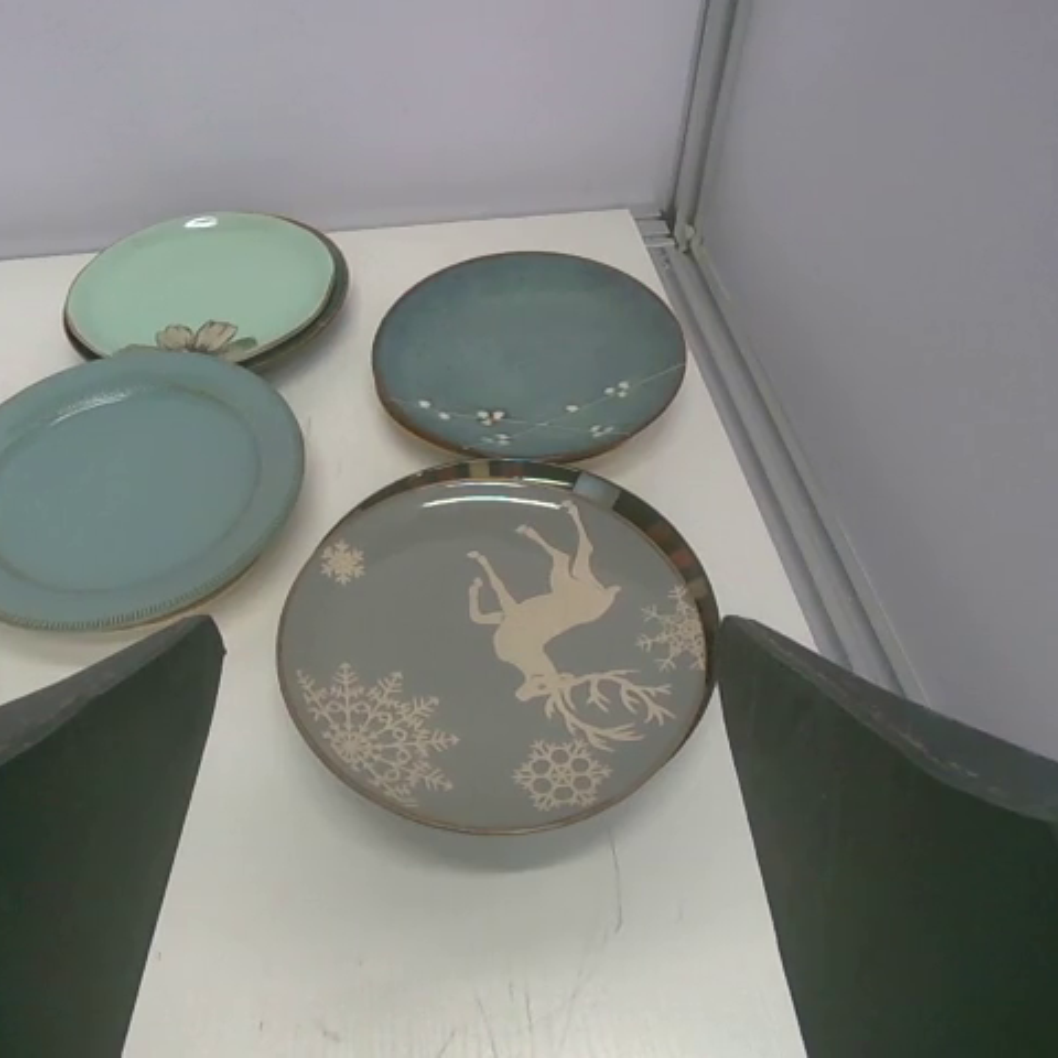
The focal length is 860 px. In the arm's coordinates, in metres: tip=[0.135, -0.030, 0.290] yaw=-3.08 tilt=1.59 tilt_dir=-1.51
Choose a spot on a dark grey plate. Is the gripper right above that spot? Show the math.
Dark grey plate: at (497, 633)
Going straight down, the gripper lands at: (482, 1008)
Gap right in the image ≈ 0.010 m
Gap up in the image ≈ 0.175 m
Image right, in the arm's axes = (cos(yaw), sin(yaw)) = (cos(-3.08), sin(-3.08)) = (-0.998, -0.062)
Image up, in the arm's axes = (-sin(yaw), cos(yaw)) = (0.062, -0.998)
Move = gap right × image right + gap up × image up = 0.010 × (-0.998, -0.062) + 0.175 × (0.062, -0.998) = (0.001, -0.175) m
Target = tip + move = (0.135, -0.030) + (0.001, -0.175) = (0.136, -0.205) m
Length of the move = √(0.001² + (-0.175)²) = 0.175 m
Lined up (within 0.02 m)? 0.175 ≥ 0.02, so no
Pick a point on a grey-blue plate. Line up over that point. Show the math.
Grey-blue plate: at (128, 483)
Going straight down, the gripper lands at: (482, 1008)
Gap right in the image ≈ -0.215 m
Gap up in the image ≈ 0.287 m
Image right, in the arm's axes = (cos(yaw), sin(yaw)) = (cos(-3.08), sin(-3.08)) = (-0.998, -0.062)
Image up, in the arm's axes = (-sin(yaw), cos(yaw)) = (0.062, -0.998)
Move = gap right × image right + gap up × image up = -0.215 × (-0.998, -0.062) + 0.287 × (0.062, -0.998) = (0.232, -0.273) m
Target = tip + move = (0.135, -0.030) + (0.232, -0.273) = (0.367, -0.303) m
Length of the move = √(0.232² + (-0.273)²) = 0.358 m
Lined up before the move (within 0.02 m)? 0.358 ≥ 0.02, so no
